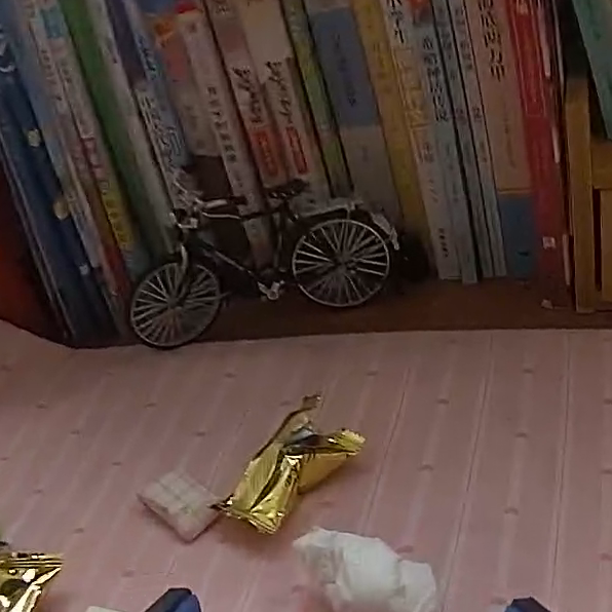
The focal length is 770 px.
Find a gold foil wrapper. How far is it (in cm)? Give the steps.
Pixel: (300, 456)
Edge pixels: (264, 446), (308, 490)
Apparent size = sqrt((308 - 264)^2 + (490 - 446)^2) = 62 px
Physical size: about 3.0 cm
Depth = focal length * physical size / apparent size = 770 * 3.0 / 62 = 37.3 cm
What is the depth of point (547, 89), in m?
0.36
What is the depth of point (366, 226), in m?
0.46
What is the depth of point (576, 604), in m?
0.30
